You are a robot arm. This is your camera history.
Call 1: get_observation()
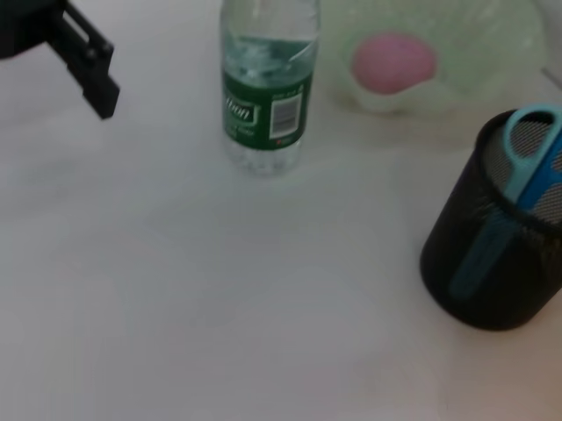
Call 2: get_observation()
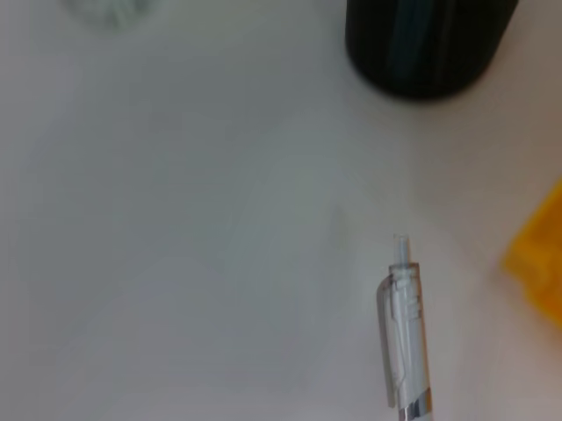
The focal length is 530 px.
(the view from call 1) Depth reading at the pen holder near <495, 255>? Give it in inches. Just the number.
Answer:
11.2
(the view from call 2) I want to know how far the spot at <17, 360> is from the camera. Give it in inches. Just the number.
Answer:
10.5
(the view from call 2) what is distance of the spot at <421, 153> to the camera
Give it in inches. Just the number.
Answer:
11.4
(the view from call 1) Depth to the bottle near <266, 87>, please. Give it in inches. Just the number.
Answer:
13.3
